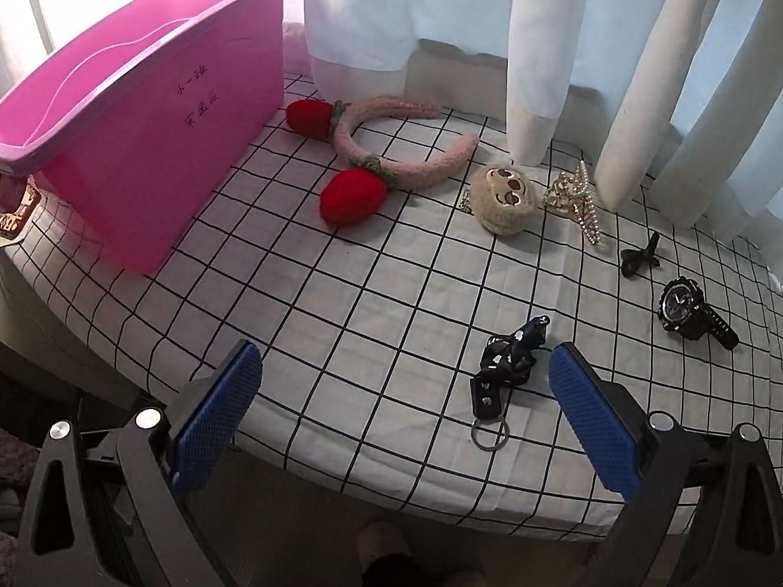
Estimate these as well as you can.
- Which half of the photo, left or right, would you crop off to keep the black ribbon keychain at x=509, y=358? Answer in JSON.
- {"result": "left"}
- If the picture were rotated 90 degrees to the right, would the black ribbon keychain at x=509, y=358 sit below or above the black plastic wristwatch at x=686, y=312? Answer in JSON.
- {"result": "above"}
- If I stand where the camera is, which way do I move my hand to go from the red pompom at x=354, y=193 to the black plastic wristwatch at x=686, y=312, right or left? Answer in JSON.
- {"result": "right"}
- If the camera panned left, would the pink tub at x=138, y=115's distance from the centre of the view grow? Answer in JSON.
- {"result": "no"}
